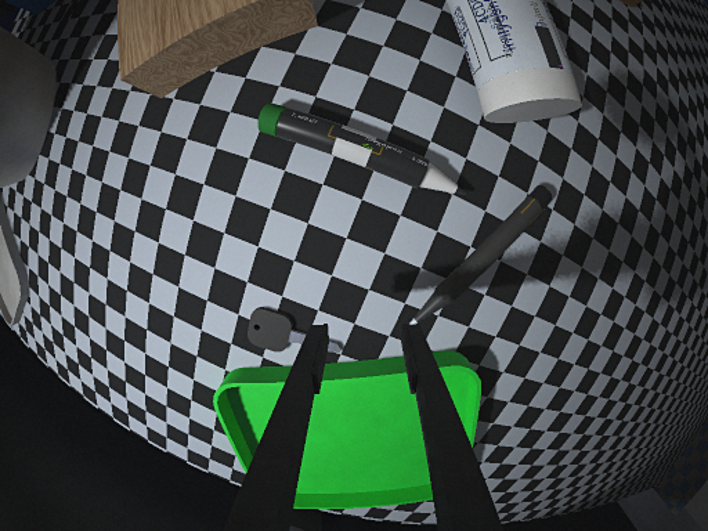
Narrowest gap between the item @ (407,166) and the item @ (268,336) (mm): 94 millimeters
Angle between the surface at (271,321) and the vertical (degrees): 89°
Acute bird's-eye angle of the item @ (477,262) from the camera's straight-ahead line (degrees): 45°
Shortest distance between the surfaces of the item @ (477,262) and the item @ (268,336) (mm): 42 millimeters
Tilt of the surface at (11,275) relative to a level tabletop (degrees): 7°
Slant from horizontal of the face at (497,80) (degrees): 66°
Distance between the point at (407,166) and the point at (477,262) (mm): 64 millimeters
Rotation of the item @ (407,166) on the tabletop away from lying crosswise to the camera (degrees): 21°
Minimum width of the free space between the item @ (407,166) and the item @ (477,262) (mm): 28 millimeters
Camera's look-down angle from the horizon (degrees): 77°
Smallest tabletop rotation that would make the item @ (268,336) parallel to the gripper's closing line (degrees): 17°
